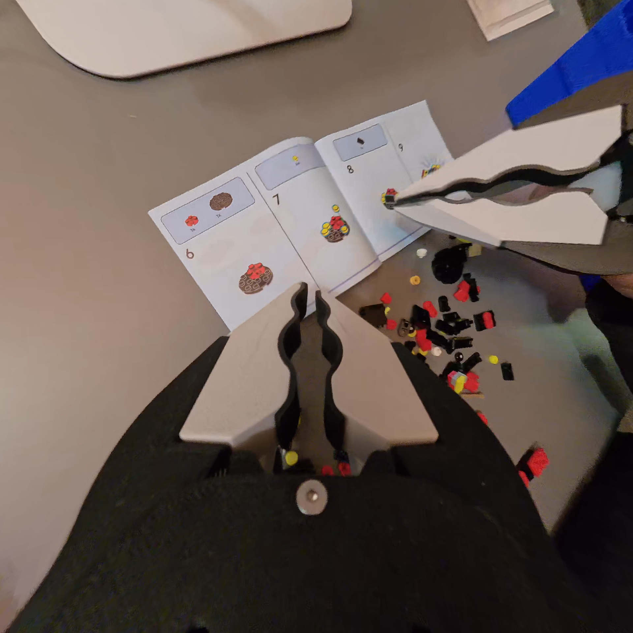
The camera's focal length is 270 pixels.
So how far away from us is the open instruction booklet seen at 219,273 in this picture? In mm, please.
163
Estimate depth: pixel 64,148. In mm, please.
143
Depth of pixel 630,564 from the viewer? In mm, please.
237
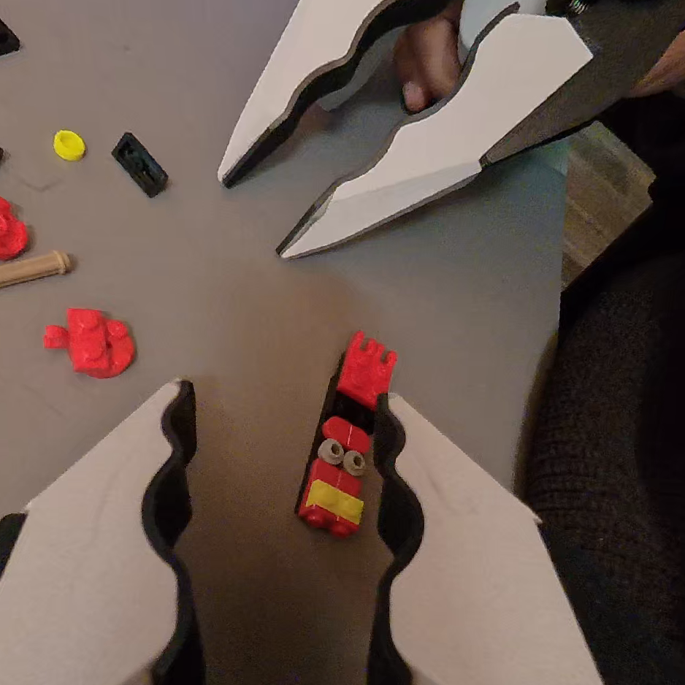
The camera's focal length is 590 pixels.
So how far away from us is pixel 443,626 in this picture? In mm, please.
71
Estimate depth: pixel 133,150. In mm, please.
179
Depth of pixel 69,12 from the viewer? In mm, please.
197
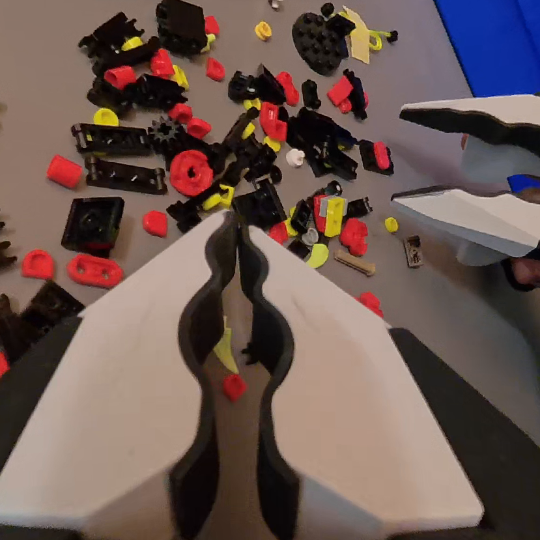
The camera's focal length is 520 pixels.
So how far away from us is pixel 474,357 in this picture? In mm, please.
308
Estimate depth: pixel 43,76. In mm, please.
163
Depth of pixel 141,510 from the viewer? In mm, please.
65
